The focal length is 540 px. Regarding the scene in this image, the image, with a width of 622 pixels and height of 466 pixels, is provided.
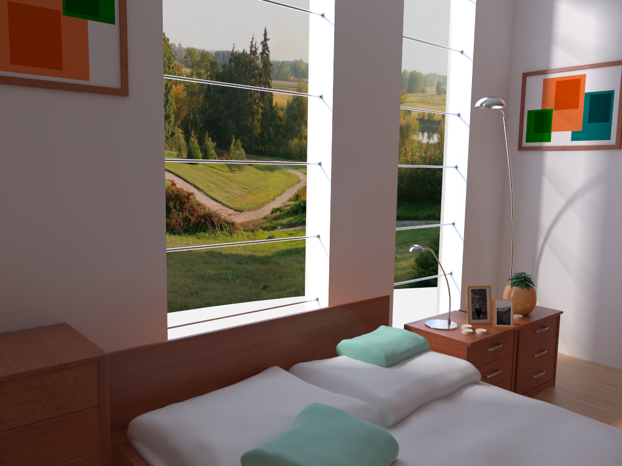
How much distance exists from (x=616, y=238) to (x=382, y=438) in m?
2.39

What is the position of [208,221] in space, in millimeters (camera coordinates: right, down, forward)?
(-880, -101, 4607)

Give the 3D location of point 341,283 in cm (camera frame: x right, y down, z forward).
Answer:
(16, 27, 283)

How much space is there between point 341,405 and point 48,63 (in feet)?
5.01

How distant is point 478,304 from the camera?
2691mm

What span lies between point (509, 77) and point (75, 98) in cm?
290

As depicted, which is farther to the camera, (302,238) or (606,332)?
(606,332)

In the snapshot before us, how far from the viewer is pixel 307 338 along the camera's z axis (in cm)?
237

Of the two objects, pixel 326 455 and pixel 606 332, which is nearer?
pixel 326 455

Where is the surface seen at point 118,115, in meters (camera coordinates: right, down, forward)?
(-0.71, -0.43, 1.99)

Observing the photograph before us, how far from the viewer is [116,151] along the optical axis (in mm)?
1994

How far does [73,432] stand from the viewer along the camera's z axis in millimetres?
1591

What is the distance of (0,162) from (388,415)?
154 cm

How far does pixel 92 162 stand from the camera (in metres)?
1.94

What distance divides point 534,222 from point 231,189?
2.46 m

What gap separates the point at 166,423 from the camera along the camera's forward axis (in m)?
1.69

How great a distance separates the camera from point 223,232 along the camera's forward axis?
470 centimetres

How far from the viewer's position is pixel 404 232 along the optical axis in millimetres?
5483

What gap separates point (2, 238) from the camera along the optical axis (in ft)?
5.84

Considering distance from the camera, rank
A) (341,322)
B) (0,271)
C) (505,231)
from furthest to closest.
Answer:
(505,231) > (341,322) > (0,271)

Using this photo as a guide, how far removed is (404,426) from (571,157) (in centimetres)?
236

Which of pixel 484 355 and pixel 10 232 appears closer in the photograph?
pixel 10 232

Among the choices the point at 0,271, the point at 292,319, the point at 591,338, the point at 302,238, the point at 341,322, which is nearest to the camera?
the point at 0,271
